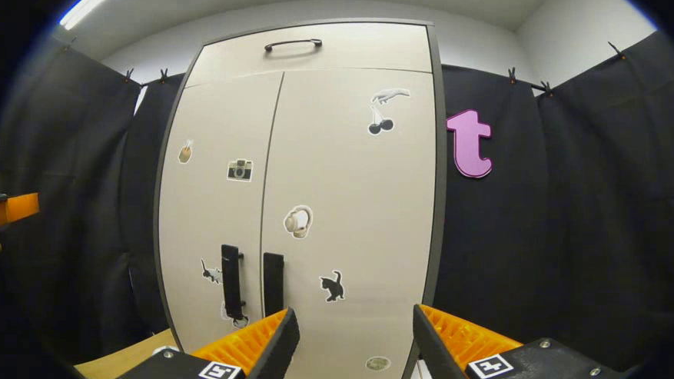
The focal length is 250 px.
how far pixel (348, 76) from the shoe cabinet @ (349, 234)
Use cm.
28.6 cm
Please identify which of the shoe cabinet @ (349, 234) and pixel (203, 62) is nearest the camera.
the shoe cabinet @ (349, 234)
What's the straight distance from pixel (203, 62) over to pixel (200, 51)? Use cm.
6.2 cm
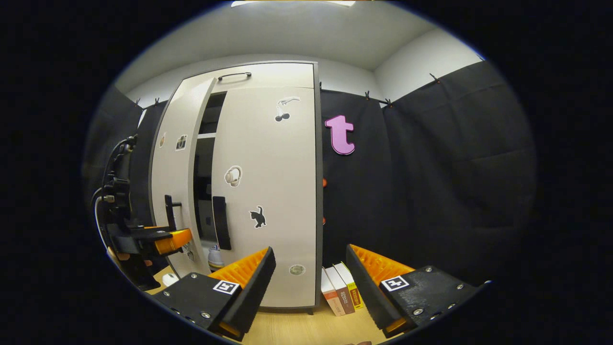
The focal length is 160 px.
how far the tall pale grey shoe cabinet @ (268, 191) from pixel (411, 187)
Use cm.
82.5 cm
Please identify which of pixel (396, 178) and pixel (228, 246) is nearest the camera.
pixel (228, 246)
What's the straight distance from pixel (406, 210) over to pixel (231, 207)? Use cm.
91.3 cm
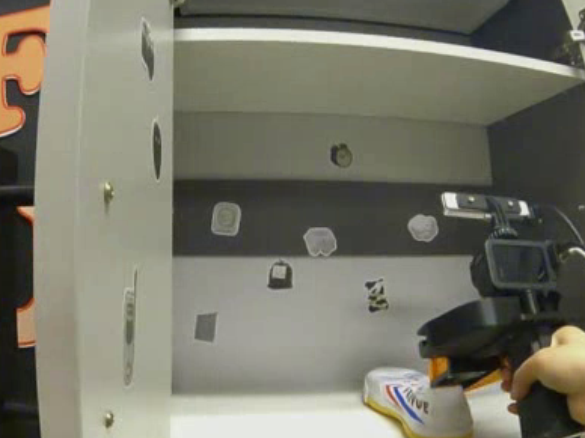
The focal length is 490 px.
how far pixel (255, 267) from the shoe cabinet @ (352, 74)
Use cm.
29.9 cm
Please identify which of pixel (229, 151) and the shoe cabinet @ (352, 74) is nearest the camera.
the shoe cabinet @ (352, 74)
What's the straight distance from pixel (229, 151) over to pixel (12, 26)? Use cm.
51.9 cm
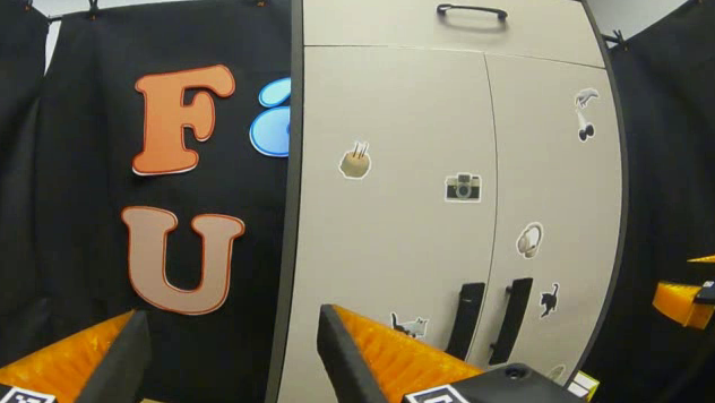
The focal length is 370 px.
how far the cabinet @ (449, 222) from pixel (332, 215)
Use cm.
16.2 cm
Please identify which of pixel (233, 379) and pixel (444, 325) is nearest the camera.
pixel (444, 325)
What's the straight distance from pixel (444, 325) over to pixel (54, 171)? Use cm.
100.1 cm
